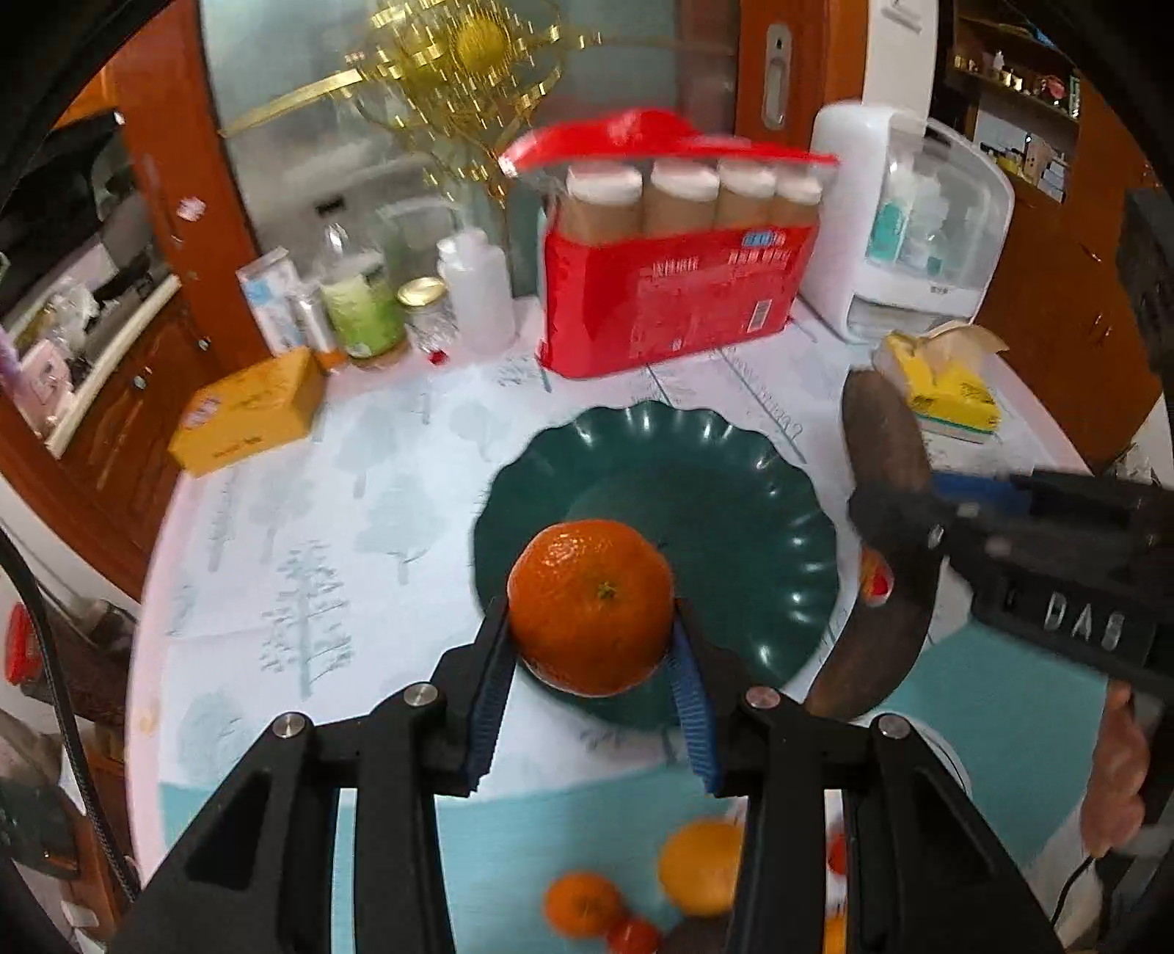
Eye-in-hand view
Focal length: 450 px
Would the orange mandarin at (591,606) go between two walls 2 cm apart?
nope

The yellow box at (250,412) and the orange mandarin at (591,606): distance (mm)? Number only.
433

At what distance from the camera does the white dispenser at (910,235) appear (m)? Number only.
0.366

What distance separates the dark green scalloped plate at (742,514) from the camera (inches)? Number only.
12.2

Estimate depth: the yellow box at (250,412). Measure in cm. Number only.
35.4

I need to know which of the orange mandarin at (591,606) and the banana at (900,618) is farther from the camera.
banana

